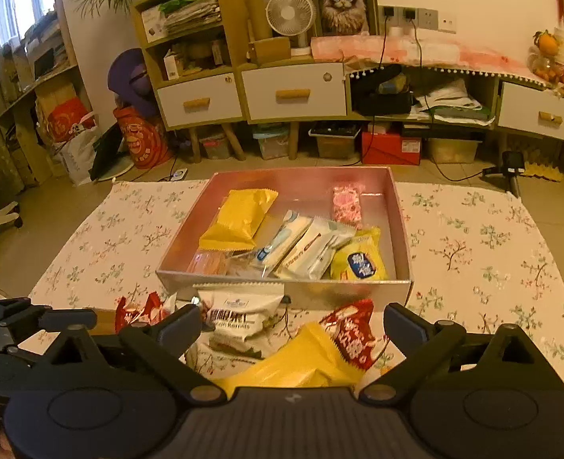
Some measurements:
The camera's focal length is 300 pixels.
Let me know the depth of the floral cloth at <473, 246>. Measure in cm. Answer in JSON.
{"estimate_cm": 30.2}

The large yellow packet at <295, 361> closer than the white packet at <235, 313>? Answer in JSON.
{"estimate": true}

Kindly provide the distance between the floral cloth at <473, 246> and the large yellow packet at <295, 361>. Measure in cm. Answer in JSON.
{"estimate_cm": 25.7}

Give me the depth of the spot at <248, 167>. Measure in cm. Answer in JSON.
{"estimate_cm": 120.5}

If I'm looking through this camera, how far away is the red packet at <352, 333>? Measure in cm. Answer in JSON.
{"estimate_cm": 22.0}

